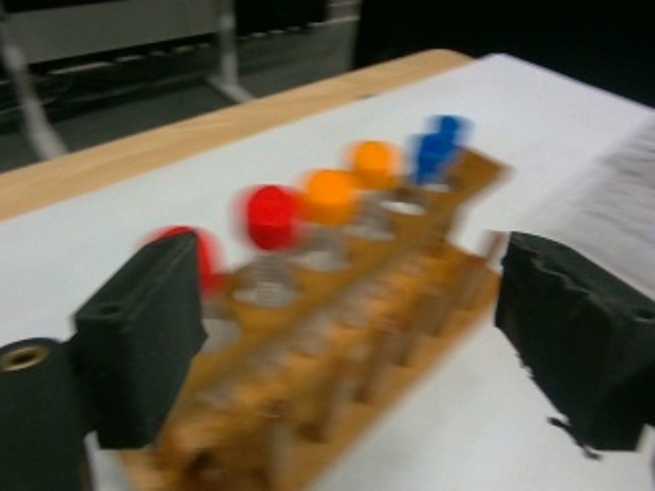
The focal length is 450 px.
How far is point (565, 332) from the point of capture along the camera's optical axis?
78 mm

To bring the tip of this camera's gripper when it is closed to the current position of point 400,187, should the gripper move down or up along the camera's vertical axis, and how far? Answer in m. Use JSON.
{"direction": "up", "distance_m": 0.038}

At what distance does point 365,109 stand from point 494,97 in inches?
6.88

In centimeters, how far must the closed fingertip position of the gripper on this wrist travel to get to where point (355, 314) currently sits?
14.7

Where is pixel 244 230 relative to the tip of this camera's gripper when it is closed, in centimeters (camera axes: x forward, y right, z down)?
(2.7, -3.1, -1.3)

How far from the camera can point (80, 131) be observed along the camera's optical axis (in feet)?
5.068

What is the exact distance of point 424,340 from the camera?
0.249 m

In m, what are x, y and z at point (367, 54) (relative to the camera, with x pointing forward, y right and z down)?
(1.567, 0.139, -0.672)

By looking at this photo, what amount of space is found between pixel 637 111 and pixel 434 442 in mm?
532

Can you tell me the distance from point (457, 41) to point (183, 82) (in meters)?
1.172

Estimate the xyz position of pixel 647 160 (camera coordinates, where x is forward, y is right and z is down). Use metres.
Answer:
(0.315, 0.221, -0.059)

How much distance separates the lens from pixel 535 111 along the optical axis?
52.9 cm

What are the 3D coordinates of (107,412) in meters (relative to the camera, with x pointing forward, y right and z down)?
(0.067, -0.034, 0.026)

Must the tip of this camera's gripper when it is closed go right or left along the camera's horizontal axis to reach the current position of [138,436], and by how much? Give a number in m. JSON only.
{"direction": "left", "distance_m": 0.035}

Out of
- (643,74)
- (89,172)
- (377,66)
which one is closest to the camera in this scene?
(89,172)

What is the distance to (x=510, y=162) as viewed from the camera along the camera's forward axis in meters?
0.436

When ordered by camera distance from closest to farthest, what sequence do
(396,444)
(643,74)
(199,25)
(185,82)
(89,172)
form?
(396,444) → (89,172) → (643,74) → (199,25) → (185,82)

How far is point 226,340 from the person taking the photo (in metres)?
0.160

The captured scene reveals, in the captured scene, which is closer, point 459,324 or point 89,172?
point 459,324

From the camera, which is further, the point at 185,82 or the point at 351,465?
the point at 185,82

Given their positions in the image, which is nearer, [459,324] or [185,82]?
[459,324]

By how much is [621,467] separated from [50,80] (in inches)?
83.71

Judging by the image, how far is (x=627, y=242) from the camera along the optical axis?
35.5 cm

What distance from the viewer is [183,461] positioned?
7.19 inches

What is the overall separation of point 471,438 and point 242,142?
0.312 m

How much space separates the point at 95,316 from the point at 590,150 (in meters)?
0.520

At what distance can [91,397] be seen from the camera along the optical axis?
6.5 centimetres
